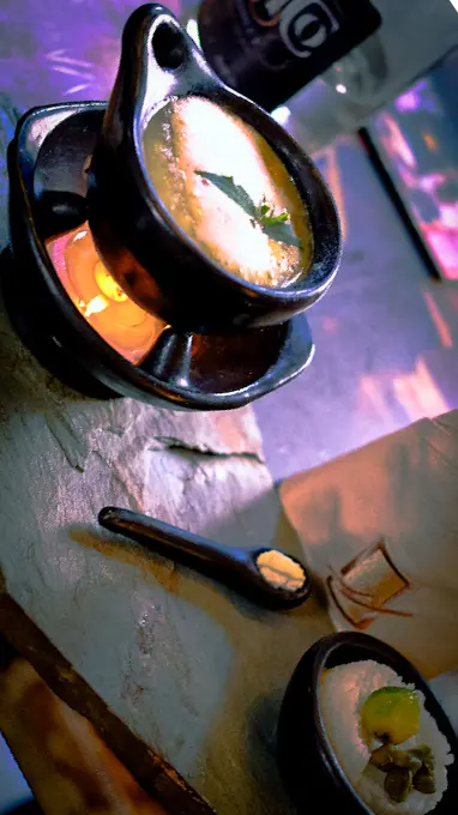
Of the green herb garnish at [254, 211] and the dark wooden spoon, which lies nearer to the camera?
the green herb garnish
How far away does pixel [252, 130] sit from the point where this was shot? Measure in mm.
460 millimetres
Camera distance of pixel [71, 85]? Measure in mm.
575 millimetres
Tell me how far into the scene pixel [86, 562] sits, measured from the camera. Measure in mm.
442 millimetres
how far away is pixel [112, 198] from the camera in this shot
Measure in mm.
387 millimetres
Measure how far the dark wooden spoon at [218, 560] and the green herb garnish at [254, 211] are from each other. Measure in mm.
187 millimetres
